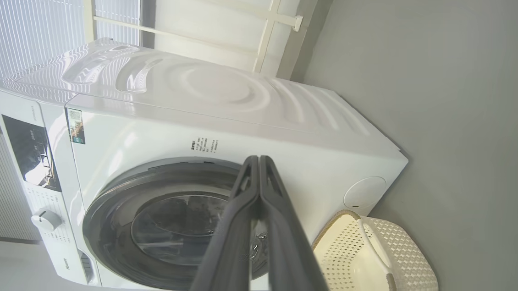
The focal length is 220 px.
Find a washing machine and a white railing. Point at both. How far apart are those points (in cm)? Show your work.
Washing machine: pixel (135, 124), depth ≈ 36.0 cm
White railing: pixel (272, 13), depth ≈ 97.6 cm
Difference in the image plane ≈ 56.4 cm
Depth difference = 97.6 - 36.0 = 61.6 cm
Distance = sqrt(difference in the image plane^2 + depth difference^2) = sqrt(56.4^2 + 61.6^2) = 83.5 cm
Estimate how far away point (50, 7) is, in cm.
92.0
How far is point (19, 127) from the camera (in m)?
0.352
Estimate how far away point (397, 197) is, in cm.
49.3
